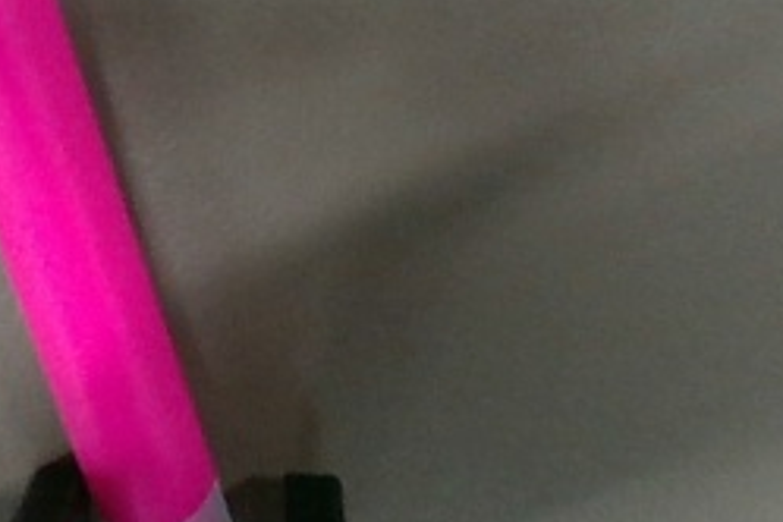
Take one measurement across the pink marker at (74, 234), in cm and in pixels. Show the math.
Real size ≈ 1.4 cm
Opposite edges: (5, 259), (127, 216)
Size in the image = √((127 - 5)² + (259 - 216)²) = 129 px
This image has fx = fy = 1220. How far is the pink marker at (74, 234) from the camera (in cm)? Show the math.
Depth = focal length × real size / size in the image = 1220 × 1.4 / 129 = 13.2 cm
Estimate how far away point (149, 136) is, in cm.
14.2
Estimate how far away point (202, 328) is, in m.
0.149
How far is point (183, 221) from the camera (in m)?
0.145
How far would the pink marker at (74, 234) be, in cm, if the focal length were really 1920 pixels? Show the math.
Depth = focal length × real size / size in the image = 1920 × 1.4 / 129 = 20.8 cm
